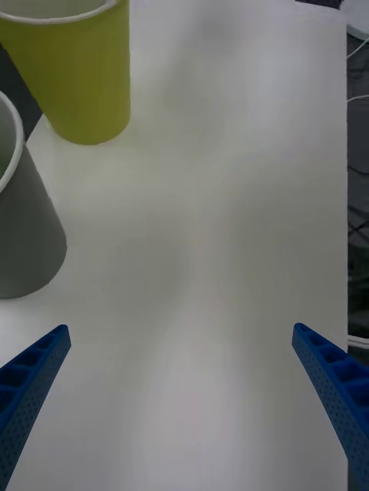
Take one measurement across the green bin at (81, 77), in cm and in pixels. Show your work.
Physical size ≈ 16.5 cm
Opposite edges: (19, 72), (129, 72)
Apparent size = 129 − 19 = 110 px
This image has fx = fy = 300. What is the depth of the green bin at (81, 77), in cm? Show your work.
Distance from the camera = focal length × physical size / apparent size = 300 × 16.5 / 110 = 45.0 cm
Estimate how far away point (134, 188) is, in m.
0.53
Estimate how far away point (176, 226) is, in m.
0.50
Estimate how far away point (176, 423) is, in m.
0.39
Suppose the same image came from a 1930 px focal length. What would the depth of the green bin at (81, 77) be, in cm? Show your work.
Distance from the camera = focal length × physical size / apparent size = 1930 × 16.5 / 110 = 289.5 cm
